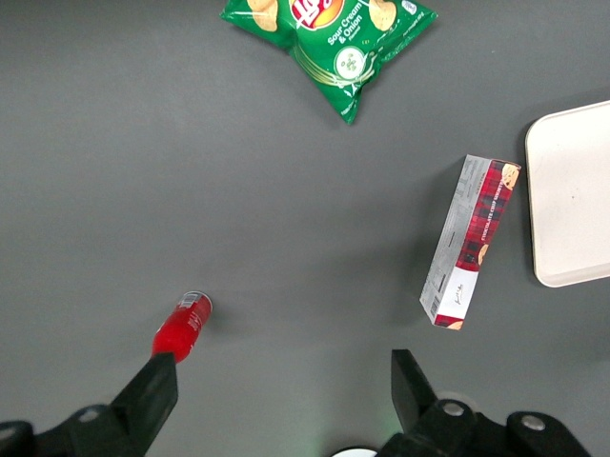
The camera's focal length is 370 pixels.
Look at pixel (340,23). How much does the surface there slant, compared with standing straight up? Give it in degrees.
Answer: 75
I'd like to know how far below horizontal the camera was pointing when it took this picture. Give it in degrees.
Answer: 75
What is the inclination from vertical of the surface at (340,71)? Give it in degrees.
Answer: 67
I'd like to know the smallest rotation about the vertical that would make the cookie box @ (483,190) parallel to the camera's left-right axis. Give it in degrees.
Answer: 77
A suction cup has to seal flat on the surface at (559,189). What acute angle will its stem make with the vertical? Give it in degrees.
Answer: 1
